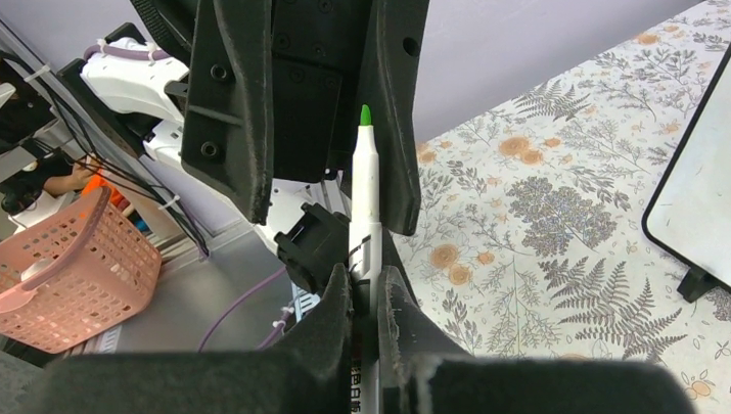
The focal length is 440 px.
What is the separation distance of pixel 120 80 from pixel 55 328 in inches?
21.49

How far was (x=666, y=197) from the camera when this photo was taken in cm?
42.9

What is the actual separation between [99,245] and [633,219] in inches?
29.76

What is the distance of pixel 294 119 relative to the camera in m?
0.190

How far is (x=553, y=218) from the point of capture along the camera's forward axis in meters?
0.543

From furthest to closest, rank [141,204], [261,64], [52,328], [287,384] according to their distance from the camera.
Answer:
[141,204]
[52,328]
[261,64]
[287,384]

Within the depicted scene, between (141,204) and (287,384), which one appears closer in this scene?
(287,384)

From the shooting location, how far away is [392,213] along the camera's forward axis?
0.136 metres

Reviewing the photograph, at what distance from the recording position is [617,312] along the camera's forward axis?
43.0cm

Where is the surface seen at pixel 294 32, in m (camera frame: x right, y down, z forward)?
(-0.029, -0.071, 0.182)

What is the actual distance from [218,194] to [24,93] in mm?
290

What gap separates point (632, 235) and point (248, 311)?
516 mm

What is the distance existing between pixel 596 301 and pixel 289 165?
1.277 ft

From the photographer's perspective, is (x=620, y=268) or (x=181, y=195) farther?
(x=181, y=195)

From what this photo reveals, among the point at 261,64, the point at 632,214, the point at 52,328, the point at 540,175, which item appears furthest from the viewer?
the point at 52,328

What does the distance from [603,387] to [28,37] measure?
79.0 cm

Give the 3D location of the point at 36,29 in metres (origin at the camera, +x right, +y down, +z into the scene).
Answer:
(-0.447, -0.241, 0.608)

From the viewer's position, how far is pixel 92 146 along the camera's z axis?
696 millimetres

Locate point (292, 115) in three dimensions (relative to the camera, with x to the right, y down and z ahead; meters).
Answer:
(-0.031, -0.039, 0.189)

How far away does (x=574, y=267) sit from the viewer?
48.5cm

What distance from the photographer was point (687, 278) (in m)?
0.397

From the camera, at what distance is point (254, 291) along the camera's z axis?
68.6cm

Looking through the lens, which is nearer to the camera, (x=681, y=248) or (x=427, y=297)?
(x=681, y=248)
